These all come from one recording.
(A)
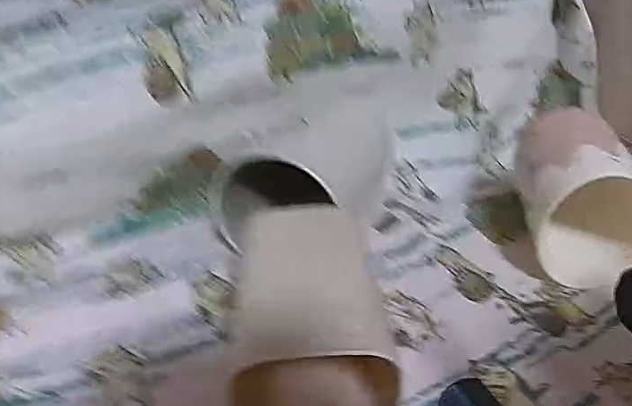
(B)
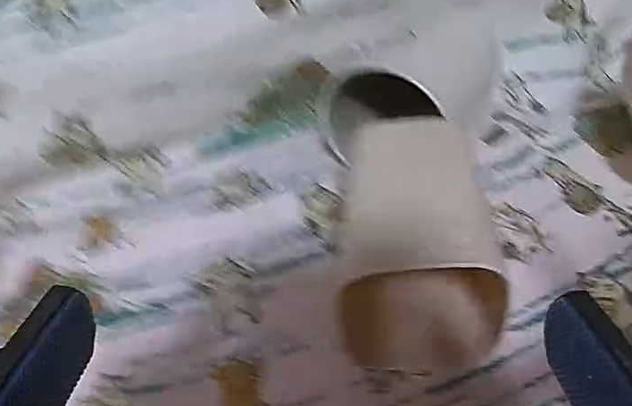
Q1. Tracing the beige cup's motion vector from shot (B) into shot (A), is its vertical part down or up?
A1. down

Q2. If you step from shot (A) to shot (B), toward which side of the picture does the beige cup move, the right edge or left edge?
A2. right edge

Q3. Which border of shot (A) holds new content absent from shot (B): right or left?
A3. right

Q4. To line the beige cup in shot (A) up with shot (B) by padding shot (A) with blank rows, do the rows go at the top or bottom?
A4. bottom

